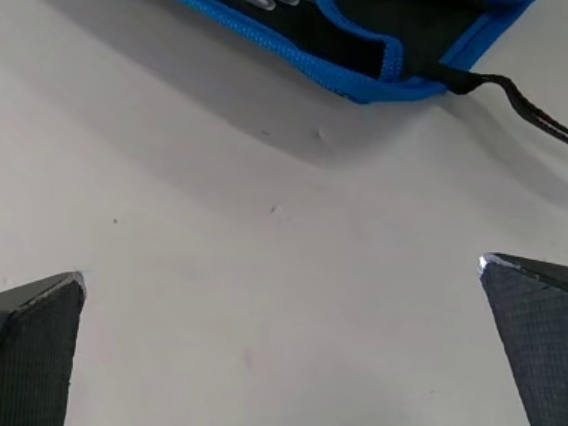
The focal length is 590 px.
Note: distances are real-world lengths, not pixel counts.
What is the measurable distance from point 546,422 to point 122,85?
0.511 ft

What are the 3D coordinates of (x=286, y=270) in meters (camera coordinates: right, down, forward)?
(0.000, 0.015, 0.157)

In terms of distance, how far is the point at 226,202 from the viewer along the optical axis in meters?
0.168

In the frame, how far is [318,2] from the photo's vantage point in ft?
0.656

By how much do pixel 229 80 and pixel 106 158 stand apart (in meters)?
0.051

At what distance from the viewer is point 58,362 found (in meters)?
0.084

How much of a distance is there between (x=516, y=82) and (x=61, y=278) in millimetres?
183

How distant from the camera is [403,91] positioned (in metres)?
0.192

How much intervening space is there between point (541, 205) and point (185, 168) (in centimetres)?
10.9

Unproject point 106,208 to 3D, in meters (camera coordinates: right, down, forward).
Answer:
(-0.050, -0.001, 0.160)

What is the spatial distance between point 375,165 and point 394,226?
0.076 ft

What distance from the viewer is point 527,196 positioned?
0.616 feet

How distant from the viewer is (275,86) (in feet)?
0.653

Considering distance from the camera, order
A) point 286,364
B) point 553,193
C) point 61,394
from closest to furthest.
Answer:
point 61,394 < point 286,364 < point 553,193

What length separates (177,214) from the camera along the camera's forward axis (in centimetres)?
16.3

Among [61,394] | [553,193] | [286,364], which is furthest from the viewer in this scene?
[553,193]

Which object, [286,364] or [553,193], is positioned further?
[553,193]

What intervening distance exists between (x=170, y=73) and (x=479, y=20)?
124 millimetres

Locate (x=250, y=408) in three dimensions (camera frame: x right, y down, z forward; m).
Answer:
(-0.008, 0.044, 0.131)

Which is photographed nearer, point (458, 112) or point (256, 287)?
point (256, 287)

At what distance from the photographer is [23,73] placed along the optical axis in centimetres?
18.7

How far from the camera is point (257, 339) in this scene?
14.2cm

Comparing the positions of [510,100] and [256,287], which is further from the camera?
[510,100]
